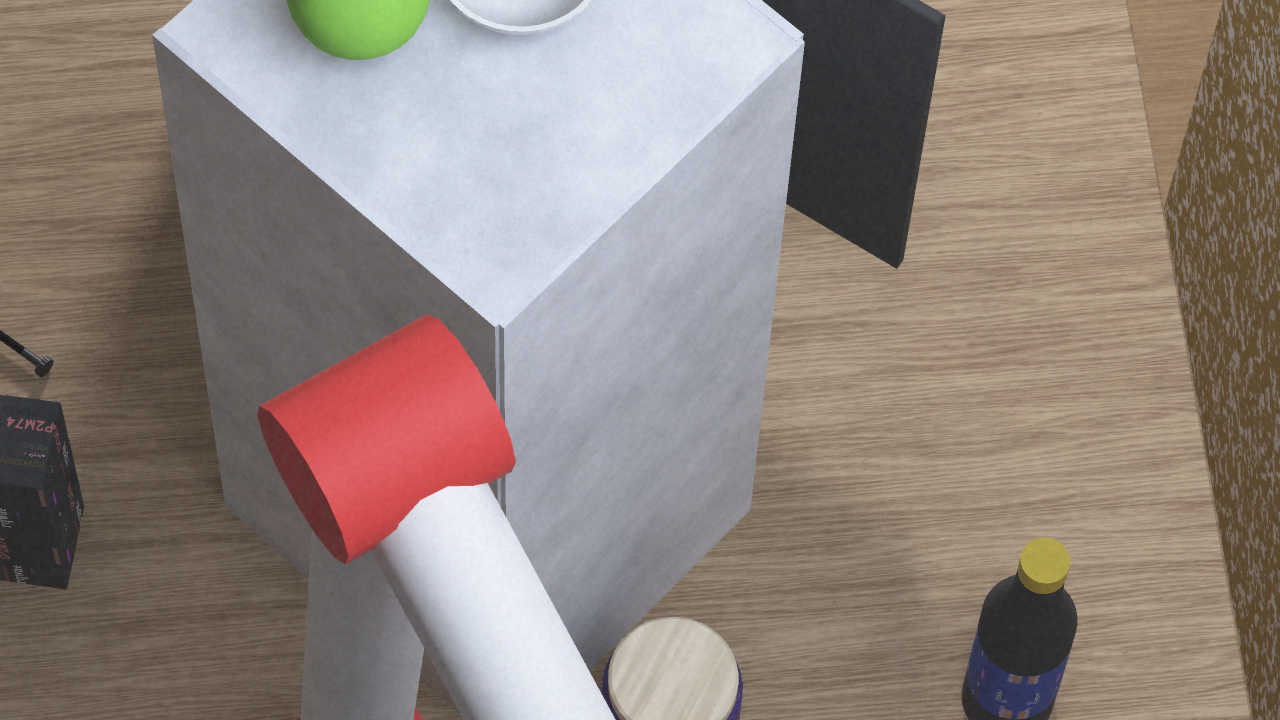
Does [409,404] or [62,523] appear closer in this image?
[409,404]

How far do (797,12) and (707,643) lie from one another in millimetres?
392

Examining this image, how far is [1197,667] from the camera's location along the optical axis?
2.877 metres

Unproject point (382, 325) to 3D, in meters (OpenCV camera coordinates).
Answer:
(-0.140, -0.019, 2.403)

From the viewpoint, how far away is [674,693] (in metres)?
2.710

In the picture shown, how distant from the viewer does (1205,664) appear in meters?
2.878

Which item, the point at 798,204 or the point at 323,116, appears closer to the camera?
the point at 323,116

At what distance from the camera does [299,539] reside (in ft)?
9.300

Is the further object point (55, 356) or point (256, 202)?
point (55, 356)

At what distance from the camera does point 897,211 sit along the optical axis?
2.838 meters

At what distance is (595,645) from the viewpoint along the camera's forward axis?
2.836 metres

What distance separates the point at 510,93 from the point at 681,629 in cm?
51.1

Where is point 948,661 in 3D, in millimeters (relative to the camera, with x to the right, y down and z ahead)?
(201, 196, 2874)

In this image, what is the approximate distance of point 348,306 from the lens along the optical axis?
2.423 metres

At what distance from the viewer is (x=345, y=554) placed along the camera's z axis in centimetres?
208.0

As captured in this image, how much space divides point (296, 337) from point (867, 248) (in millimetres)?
513

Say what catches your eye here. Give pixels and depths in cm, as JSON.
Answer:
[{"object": "bottle", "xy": [1022, 639], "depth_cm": 271.3}]

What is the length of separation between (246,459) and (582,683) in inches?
28.10
